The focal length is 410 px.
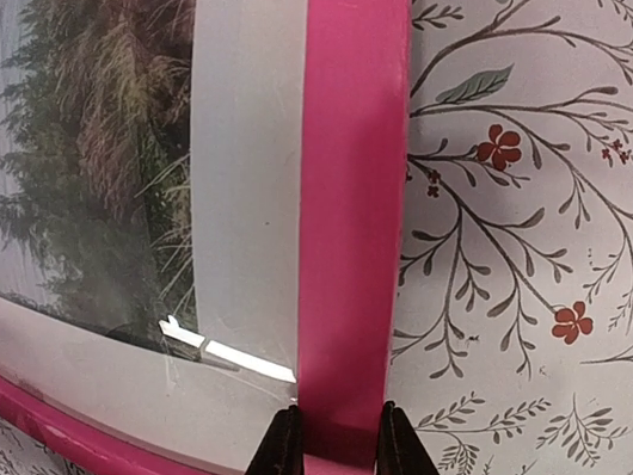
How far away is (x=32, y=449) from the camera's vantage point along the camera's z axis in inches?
7.99

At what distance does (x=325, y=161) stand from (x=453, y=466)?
0.150 metres

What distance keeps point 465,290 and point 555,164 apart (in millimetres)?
56

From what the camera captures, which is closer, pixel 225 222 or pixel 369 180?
pixel 369 180

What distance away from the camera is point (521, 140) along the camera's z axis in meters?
0.124

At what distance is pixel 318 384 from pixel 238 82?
0.102 metres

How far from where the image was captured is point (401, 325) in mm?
145

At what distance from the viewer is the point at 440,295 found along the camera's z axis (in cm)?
14.0

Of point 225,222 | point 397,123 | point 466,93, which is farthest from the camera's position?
point 225,222

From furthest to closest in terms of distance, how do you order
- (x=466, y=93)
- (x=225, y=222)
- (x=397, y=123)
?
(x=225, y=222) → (x=466, y=93) → (x=397, y=123)

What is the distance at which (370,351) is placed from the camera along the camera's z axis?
0.094 meters

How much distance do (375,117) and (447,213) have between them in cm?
6.1

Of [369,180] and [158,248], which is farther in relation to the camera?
[158,248]

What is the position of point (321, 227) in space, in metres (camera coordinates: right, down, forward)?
(0.001, -0.002, 0.092)

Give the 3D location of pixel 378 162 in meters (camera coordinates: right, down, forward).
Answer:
(0.013, -0.016, 0.087)

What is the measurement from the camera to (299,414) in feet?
0.304

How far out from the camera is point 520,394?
145 millimetres

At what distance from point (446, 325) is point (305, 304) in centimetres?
7.1

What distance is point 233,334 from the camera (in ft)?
0.513

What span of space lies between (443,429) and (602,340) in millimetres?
76

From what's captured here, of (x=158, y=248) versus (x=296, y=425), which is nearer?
(x=296, y=425)

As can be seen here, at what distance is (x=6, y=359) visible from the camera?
0.181 metres

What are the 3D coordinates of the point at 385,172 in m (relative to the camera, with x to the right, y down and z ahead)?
(0.015, -0.014, 0.087)
